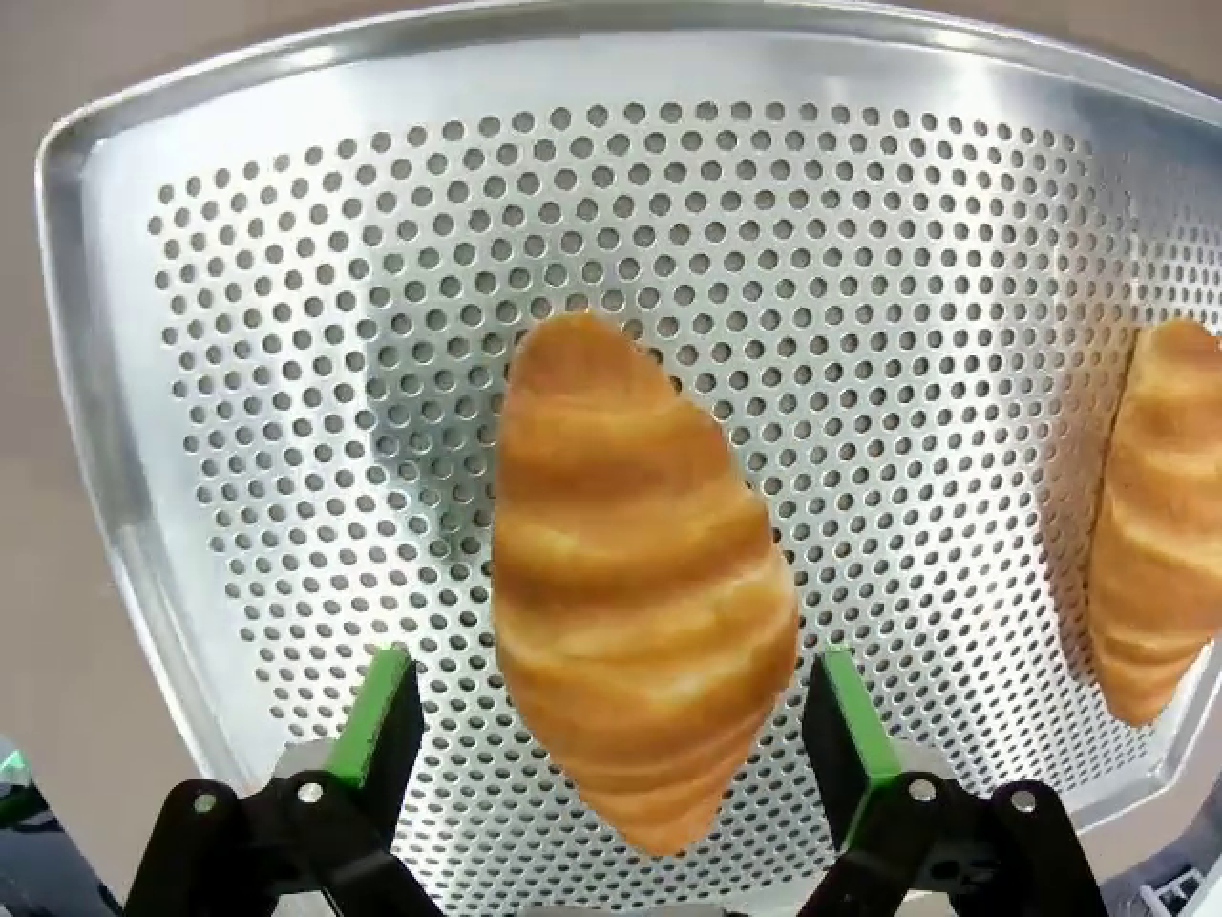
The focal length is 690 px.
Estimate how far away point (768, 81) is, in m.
0.14
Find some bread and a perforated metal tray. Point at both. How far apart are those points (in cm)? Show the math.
Bread: pixel (646, 602), depth ≈ 12.9 cm
Perforated metal tray: pixel (892, 234), depth ≈ 15.1 cm
Difference across the image ≈ 10.3 cm
Depth difference = 15.1 − 12.9 = 2.2 cm
Total distance = √(difference across the image² + depth difference²) = √(10.3² + 2.2²) = 10.5 cm
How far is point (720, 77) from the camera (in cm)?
13.7
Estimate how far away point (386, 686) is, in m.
0.12
